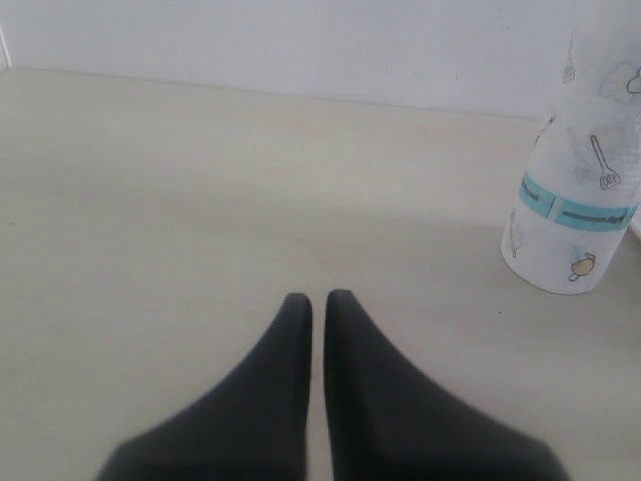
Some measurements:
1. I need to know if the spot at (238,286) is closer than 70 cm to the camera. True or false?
true
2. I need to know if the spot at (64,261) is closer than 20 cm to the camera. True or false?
false
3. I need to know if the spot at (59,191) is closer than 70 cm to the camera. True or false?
true
